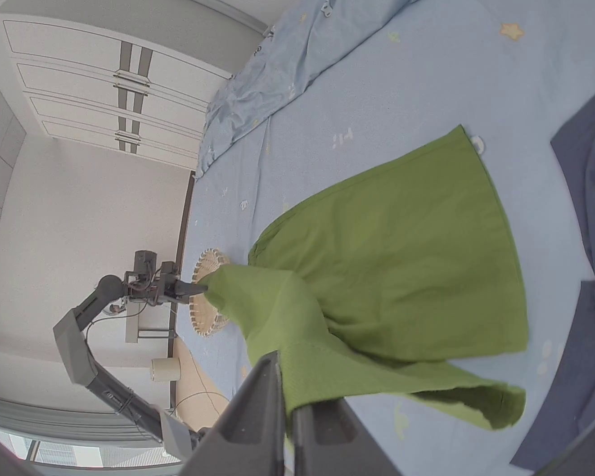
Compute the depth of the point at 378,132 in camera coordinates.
about 1.2 ft

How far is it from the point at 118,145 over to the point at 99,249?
about 4.5 ft

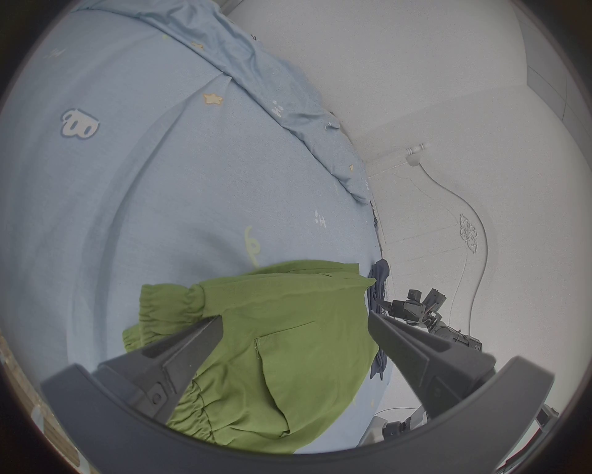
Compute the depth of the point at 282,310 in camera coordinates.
about 0.6 ft

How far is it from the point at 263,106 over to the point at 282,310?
about 1.3 ft

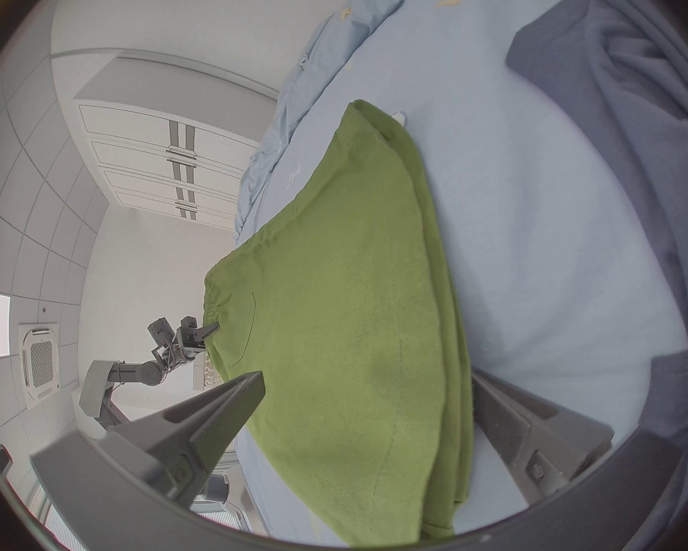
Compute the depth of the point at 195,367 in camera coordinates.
about 8.5 ft

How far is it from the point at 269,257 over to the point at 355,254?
about 0.6 ft

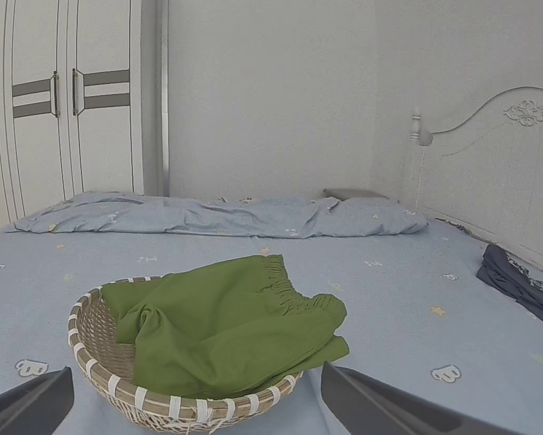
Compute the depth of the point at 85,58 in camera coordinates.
about 3.4 ft

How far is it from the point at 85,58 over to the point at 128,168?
about 2.1 ft

